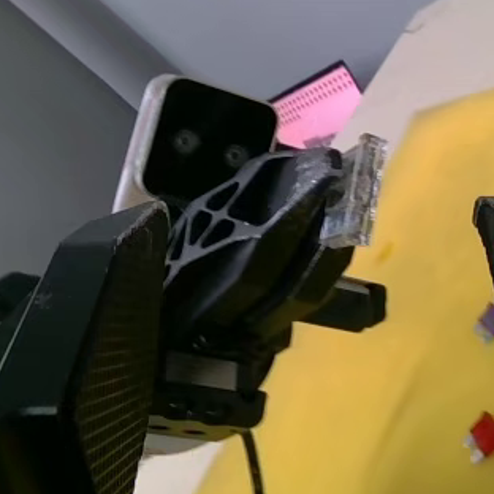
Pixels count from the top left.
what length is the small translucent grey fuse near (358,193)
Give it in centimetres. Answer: 2.0 centimetres
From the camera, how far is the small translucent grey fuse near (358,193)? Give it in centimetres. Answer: 10.8 centimetres
